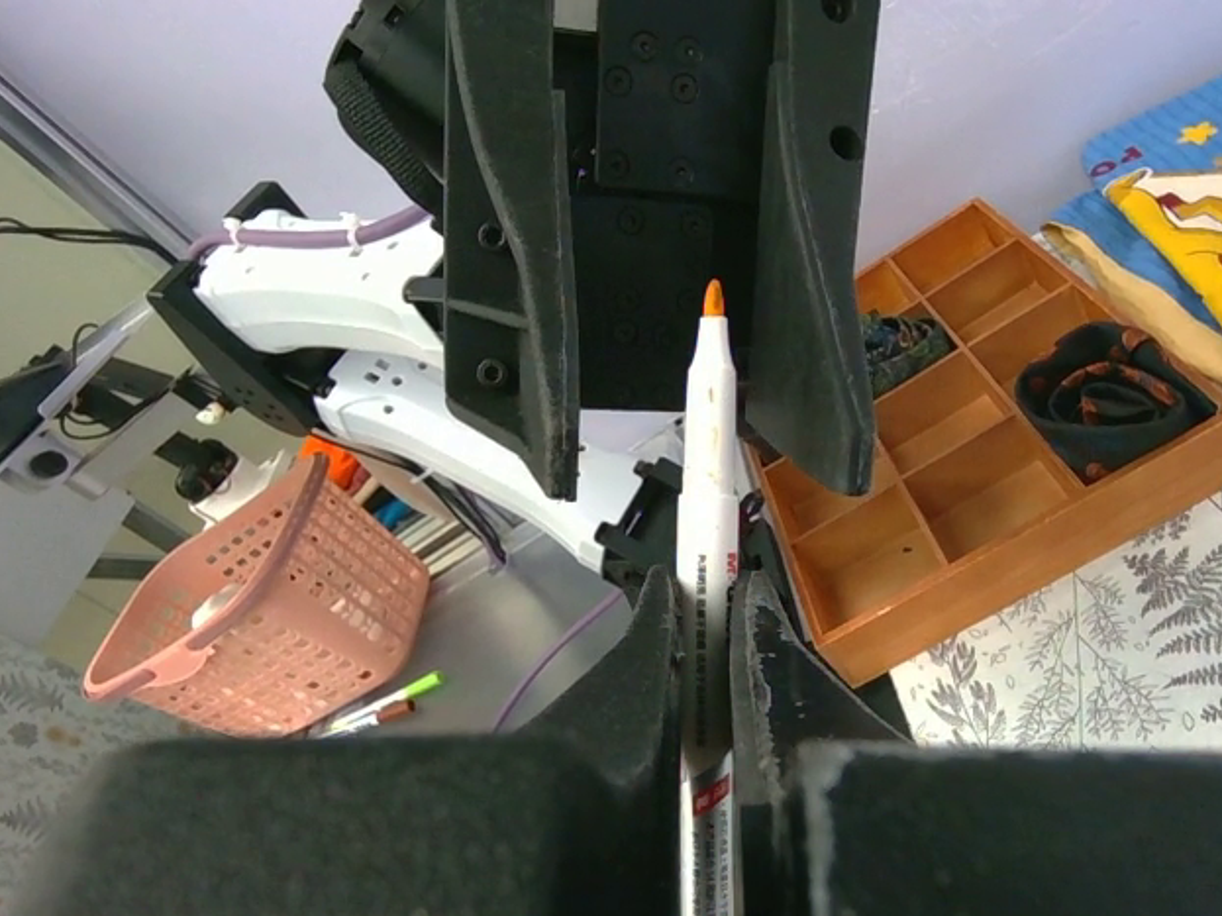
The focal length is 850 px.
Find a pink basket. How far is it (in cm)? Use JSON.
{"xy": [306, 638], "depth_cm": 74.2}
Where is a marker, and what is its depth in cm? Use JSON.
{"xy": [705, 548], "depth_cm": 13.2}
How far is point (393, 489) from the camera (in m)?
0.978
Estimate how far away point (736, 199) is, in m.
0.199
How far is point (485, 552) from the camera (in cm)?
87.9
